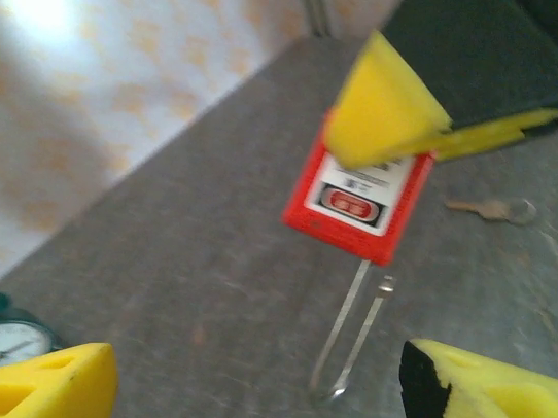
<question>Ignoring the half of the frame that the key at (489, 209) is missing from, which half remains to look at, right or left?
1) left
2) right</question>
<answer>2</answer>
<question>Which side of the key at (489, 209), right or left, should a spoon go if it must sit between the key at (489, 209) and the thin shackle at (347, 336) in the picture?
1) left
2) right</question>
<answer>1</answer>
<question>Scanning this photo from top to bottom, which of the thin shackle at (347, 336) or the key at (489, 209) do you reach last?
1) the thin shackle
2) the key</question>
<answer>1</answer>
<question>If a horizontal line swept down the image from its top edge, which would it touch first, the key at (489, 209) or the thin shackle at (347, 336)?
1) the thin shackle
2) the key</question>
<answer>2</answer>
